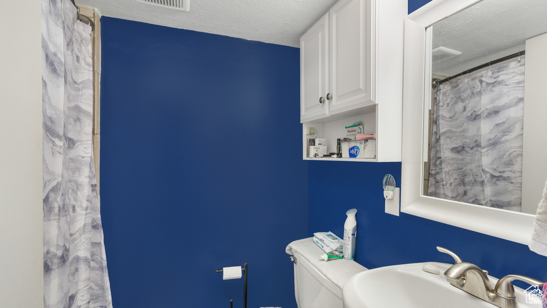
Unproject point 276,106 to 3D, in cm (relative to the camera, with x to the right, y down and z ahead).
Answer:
(2, -39, 198)

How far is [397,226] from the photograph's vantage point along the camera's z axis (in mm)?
1220

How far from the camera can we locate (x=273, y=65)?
1.96 m

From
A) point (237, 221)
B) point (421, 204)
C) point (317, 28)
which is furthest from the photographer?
point (237, 221)

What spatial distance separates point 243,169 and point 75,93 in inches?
44.4

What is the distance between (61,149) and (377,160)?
4.83 ft

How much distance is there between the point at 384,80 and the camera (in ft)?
3.61

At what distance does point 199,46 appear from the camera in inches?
70.5

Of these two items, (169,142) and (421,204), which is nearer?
(421,204)

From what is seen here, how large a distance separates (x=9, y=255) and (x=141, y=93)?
3.91 feet

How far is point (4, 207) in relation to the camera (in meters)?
0.72

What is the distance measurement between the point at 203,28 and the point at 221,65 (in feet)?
0.90

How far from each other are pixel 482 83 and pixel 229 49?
61.2 inches

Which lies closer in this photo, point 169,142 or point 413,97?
point 413,97

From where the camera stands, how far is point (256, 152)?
6.34ft

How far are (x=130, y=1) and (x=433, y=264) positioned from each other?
6.69 feet

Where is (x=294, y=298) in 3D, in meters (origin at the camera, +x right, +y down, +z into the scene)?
(0.17, 1.20, 2.03)

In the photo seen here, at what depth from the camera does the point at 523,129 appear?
76cm

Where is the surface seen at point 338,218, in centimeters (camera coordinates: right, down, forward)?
(45, 44, 169)

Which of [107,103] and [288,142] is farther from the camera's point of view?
[288,142]

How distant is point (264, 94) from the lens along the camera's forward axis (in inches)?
76.4

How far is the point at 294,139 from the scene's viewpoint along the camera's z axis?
2.04 metres

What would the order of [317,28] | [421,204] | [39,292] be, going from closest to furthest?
[39,292]
[421,204]
[317,28]
